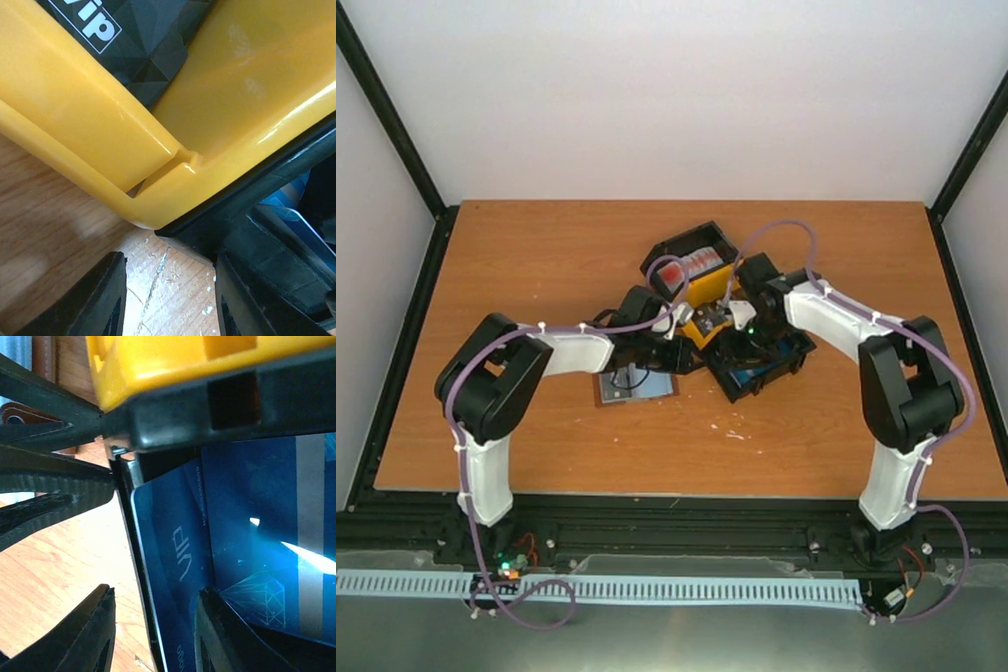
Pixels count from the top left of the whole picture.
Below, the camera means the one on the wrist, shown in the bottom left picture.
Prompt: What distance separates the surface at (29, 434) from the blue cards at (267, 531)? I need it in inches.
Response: About 4.4 in, straight-line.

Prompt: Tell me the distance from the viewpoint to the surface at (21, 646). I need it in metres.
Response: It's about 0.239 m away.

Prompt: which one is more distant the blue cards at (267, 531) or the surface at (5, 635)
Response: The surface at (5, 635), by depth.

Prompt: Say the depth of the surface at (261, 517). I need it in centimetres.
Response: Approximately 10.9 cm.

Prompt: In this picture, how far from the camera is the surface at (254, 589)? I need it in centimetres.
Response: The depth is 12.3 cm.

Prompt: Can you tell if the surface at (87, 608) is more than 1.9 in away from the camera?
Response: yes

